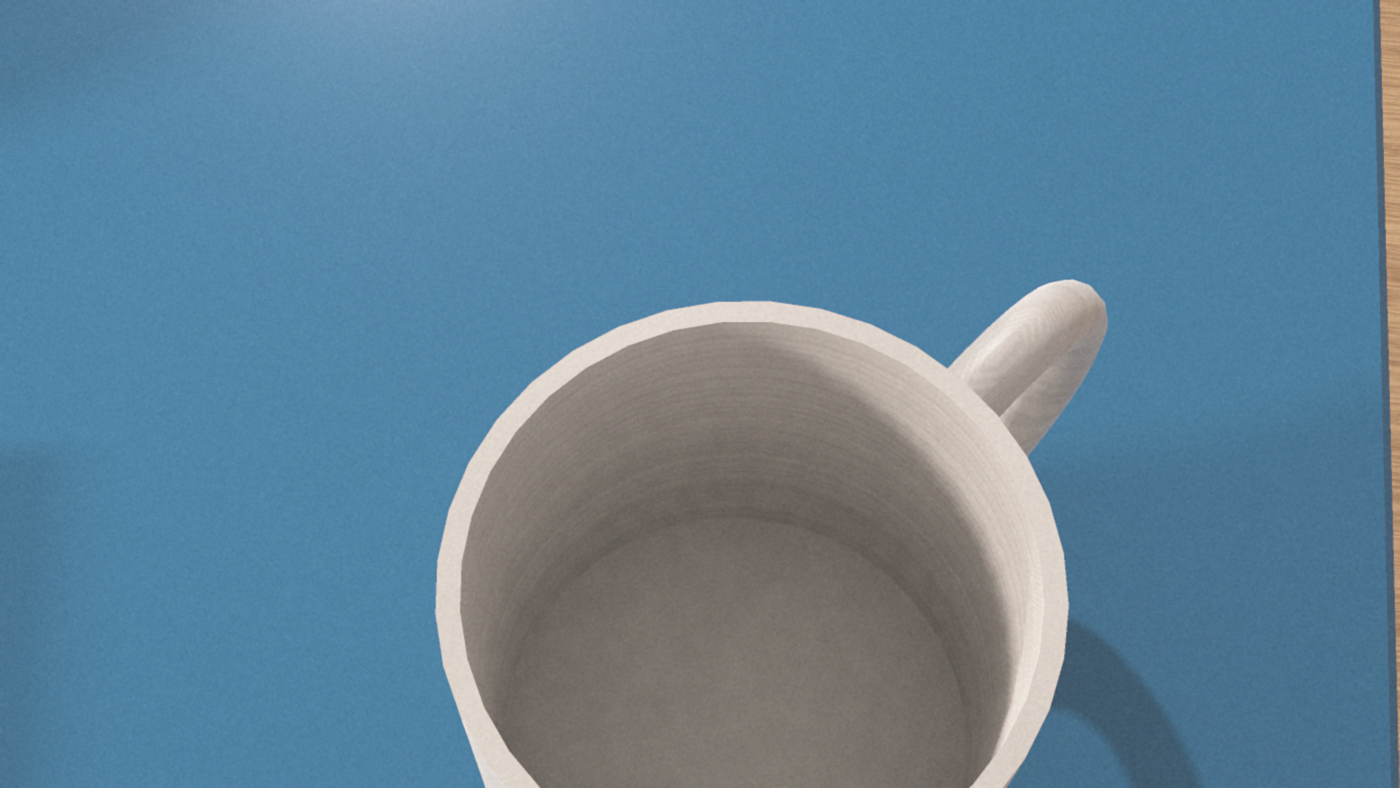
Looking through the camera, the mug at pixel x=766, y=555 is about 33.4 centimetres away.
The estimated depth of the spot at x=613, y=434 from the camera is 29.2 centimetres.
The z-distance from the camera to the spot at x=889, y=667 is 32.7 centimetres.
